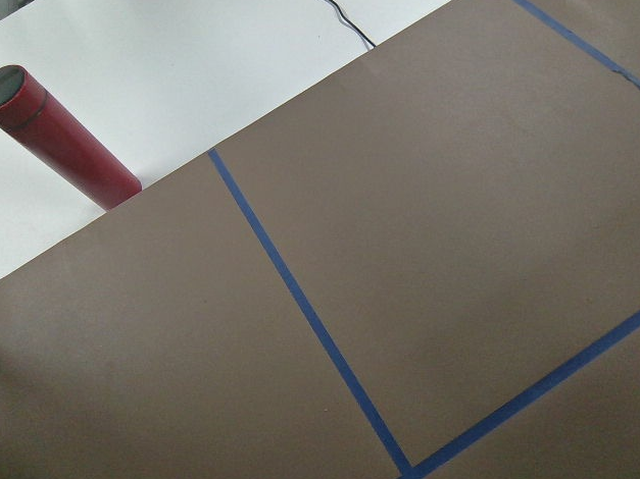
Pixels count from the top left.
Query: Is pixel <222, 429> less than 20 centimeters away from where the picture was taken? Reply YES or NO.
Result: NO
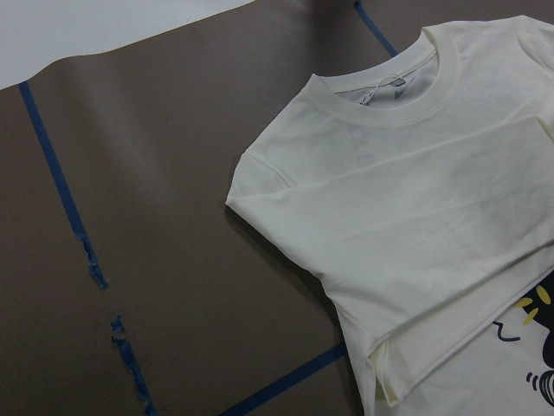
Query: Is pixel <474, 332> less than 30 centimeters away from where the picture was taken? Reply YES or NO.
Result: NO
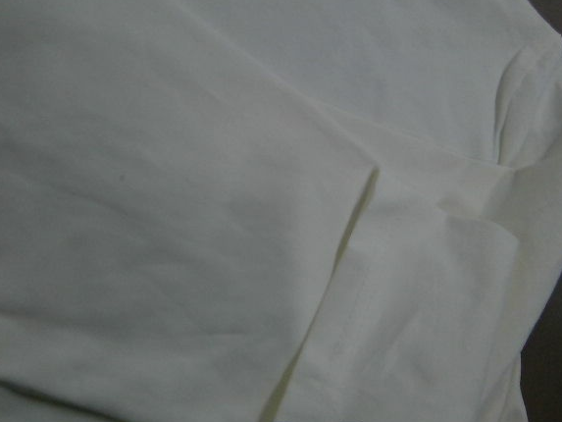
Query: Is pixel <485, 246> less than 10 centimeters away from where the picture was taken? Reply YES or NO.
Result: NO
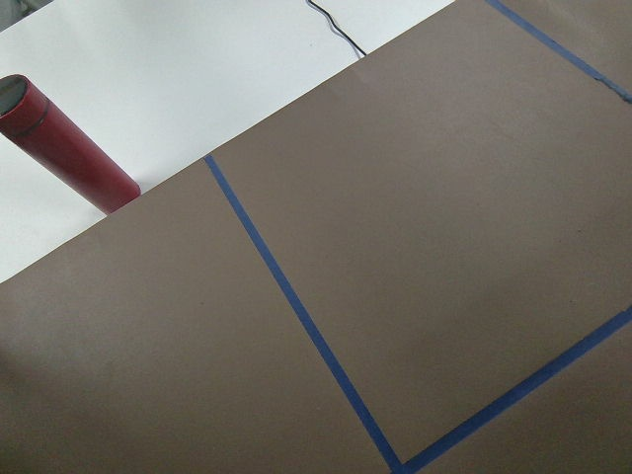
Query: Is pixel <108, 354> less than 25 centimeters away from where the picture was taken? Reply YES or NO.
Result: NO
